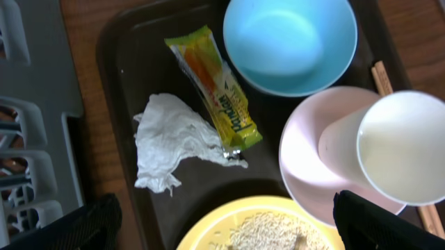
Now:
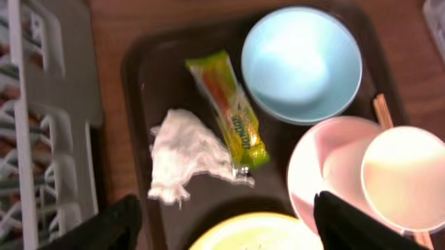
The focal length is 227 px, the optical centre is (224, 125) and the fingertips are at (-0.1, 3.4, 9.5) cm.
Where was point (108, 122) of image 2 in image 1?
[88, 113]
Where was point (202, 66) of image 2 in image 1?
[184, 45]
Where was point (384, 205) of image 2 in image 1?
[385, 180]
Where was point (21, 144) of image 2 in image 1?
out of view
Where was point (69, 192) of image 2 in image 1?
[47, 188]
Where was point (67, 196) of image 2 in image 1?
[43, 193]
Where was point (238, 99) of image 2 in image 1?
[224, 78]
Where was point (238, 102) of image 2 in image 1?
[224, 80]
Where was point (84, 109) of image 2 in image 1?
[59, 100]
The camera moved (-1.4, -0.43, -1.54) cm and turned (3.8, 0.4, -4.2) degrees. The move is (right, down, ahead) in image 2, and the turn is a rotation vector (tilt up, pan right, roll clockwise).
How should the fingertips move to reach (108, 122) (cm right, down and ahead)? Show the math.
Match in image 1: (88, 113)
Lens distortion: small
Corrected for the turn = (88, 113) rotated by (-3.8, -0.4, 4.2) degrees = (87, 118)
Shift in x = 87 − 108 = -21 px
Pixels from centre = 87 − 224 = -137 px
Depth = (focal length × move right − pixels from centre × move ahead) ÷ shift = (227 × (-1.4) − (-137) × (-1.54)) ÷ (-21) = (-317.8 − 210.98) ÷ (-21) = -528.78 ÷ (-21) = 25.2 cm
Right of the camera = (x − centre x) × depth ÷ focal length = (108 − 224) × 25.2 ÷ 227 = -12.9 cm
Down from the camera = (y − centre y) × depth ÷ focal length = (122 − 125) × 25.2 ÷ 227 = -0.3 cm
Offset = (right, down, depth) − fingertips = (-12.9, -0.3, 25.2) − (-0.1, 3.4, 9.5) = (-12.8, -3.7, 15.7) cm
Is that point where the fingertips would close? no
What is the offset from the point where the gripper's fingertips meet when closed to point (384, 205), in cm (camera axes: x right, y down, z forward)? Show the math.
Match in image 1: (385, 180)
Lens distortion: small
Corrected for the turn = (385, 180) rotated by (-3.8, -0.4, 4.2) degrees = (381, 208)
Shift in x = 381 − 384 = -3 px, too small to triangulate
Depth by eye ≈ 17.0 cm
Right of the camera ≈ 12.2 cm
Down from the camera ≈ 6.1 cm
Offset = (right, down, depth) − fingertips = (12.2, 6.1, 17.0) − (-0.1, 3.4, 9.5) = (12.3, 2.7, 7.5) cm
Is that point where the fingertips would close? no
